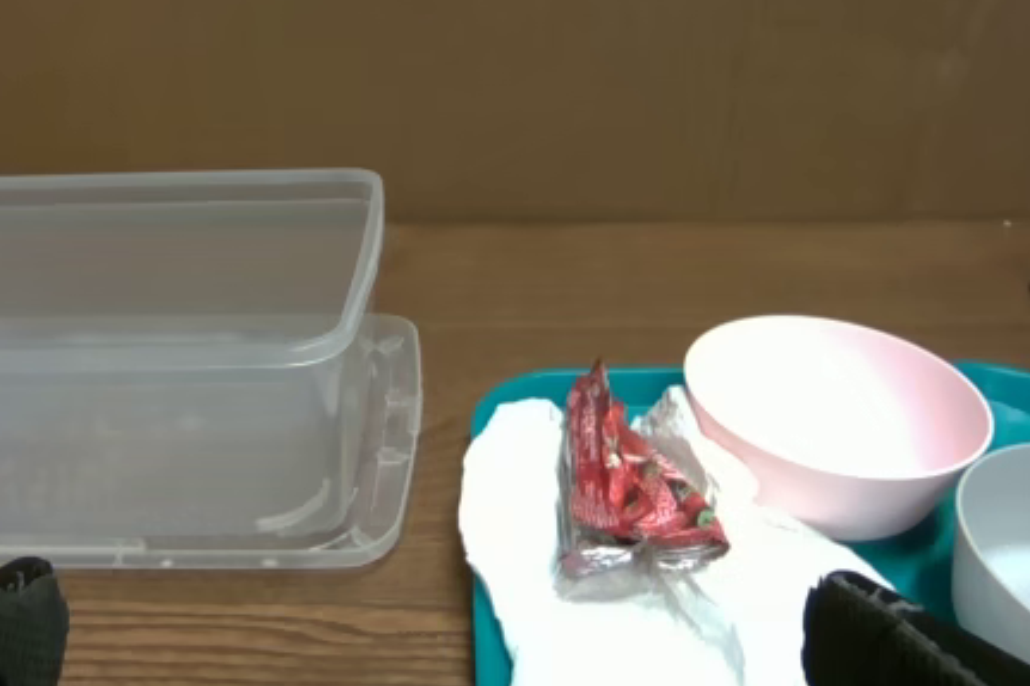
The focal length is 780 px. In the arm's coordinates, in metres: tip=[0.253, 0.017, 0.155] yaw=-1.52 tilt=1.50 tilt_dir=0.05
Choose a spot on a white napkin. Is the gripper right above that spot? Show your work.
White napkin: pixel (663, 672)
Where the gripper would land: below the image
Offset right in the image ≈ 0.072 m
Offset up in the image ≈ 0.098 m
Image right, in the arm's axes = (cos(yaw), sin(yaw)) = (cos(-1.52), sin(-1.52)) = (0.051, -0.999)
Image up, in the arm's axes = (-sin(yaw), cos(yaw)) = (0.999, 0.051)
Move = offset right * image right + offset up * image up = 0.072 * (0.051, -0.999) + 0.098 * (0.999, 0.051) = (0.102, -0.067) m
Goal = tip + move = (0.253, 0.017) + (0.102, -0.067) = (0.355, -0.050) m
Distance to move = sqrt(0.102^2 + (-0.067)^2) = 0.122 m
Lined up (within 0.02 m)? 0.122 >= 0.02, so no
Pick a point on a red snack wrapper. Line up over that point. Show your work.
Red snack wrapper: pixel (636, 515)
Where the gripper would land: below the image
Offset right in the image ≈ 0.074 m
Offset up in the image ≈ 0.159 m
Image right, in the arm's axes = (cos(yaw), sin(yaw)) = (cos(-1.52), sin(-1.52)) = (0.051, -0.999)
Image up, in the arm's axes = (-sin(yaw), cos(yaw)) = (0.999, 0.051)
Move = offset right * image right + offset up * image up = 0.074 * (0.051, -0.999) + 0.159 * (0.999, 0.051) = (0.163, -0.066) m
Goal = tip + move = (0.253, 0.017) + (0.163, -0.066) = (0.416, -0.049) m
Distance to move = sqrt(0.163^2 + (-0.066)^2) = 0.176 m
Lined up to begin with (within 0.02 m)? 0.176 >= 0.02, so no
